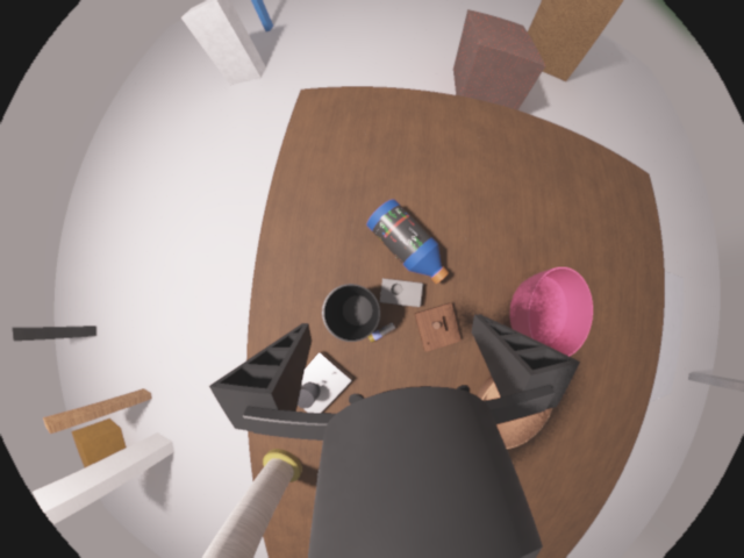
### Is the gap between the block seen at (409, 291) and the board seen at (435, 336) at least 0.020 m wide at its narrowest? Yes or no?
No

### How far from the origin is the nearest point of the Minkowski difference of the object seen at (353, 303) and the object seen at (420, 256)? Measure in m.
0.076 m

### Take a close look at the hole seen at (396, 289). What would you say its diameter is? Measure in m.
0.021 m

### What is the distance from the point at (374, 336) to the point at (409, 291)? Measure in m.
0.101 m

